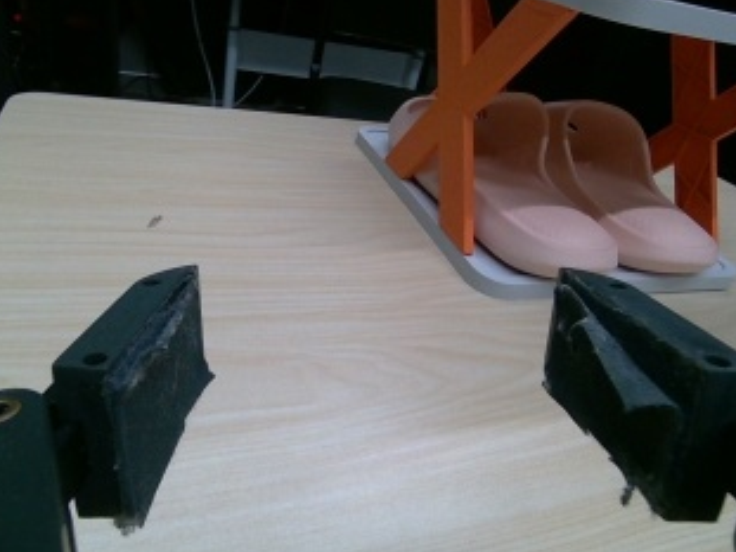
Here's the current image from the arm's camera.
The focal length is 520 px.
range the white base plate at [495, 273] to the spot at [410, 470]: 15.8 cm
closer one (the white base plate at [495, 273], the spot at [301, 527]): The spot at [301, 527]
proximity winner the spot at [410, 470] vs the spot at [474, 276]: The spot at [410, 470]
